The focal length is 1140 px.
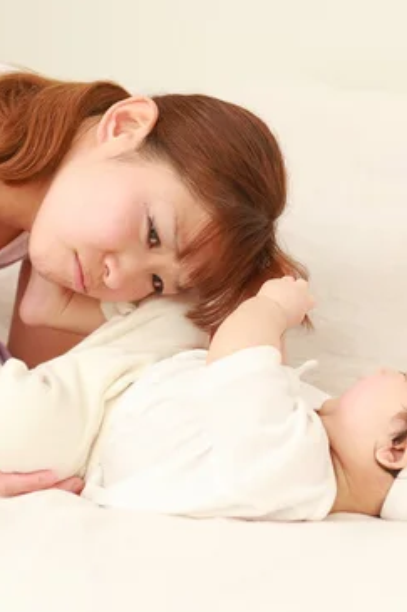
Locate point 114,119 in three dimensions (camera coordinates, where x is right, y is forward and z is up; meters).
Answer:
(-0.09, 1.16, 0.19)

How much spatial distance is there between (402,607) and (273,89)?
0.97 meters

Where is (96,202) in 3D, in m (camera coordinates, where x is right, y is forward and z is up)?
(-0.10, 1.09, 0.10)

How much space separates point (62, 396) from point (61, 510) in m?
0.15

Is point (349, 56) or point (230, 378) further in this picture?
point (349, 56)

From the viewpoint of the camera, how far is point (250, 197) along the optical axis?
1.14 m

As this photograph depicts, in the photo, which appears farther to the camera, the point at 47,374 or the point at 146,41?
the point at 146,41

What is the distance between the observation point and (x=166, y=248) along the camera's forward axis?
1111mm

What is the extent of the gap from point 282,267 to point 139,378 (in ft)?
0.77

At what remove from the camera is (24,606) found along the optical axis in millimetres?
709

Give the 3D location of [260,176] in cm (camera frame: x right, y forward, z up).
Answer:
(6, 114, 13)

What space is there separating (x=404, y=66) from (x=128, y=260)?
776 millimetres

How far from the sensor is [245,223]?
1127 millimetres

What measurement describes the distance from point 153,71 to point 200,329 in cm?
90

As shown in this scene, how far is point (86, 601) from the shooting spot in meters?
0.73

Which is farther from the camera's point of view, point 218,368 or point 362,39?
point 362,39

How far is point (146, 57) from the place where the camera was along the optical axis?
1.98 metres

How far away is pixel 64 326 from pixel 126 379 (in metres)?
0.28

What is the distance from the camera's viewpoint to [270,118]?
4.99 feet

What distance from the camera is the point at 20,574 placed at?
0.75 m

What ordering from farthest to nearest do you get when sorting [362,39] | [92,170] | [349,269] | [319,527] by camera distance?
[362,39] > [349,269] > [92,170] > [319,527]

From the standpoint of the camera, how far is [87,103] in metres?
1.22

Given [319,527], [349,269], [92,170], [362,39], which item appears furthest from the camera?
[362,39]
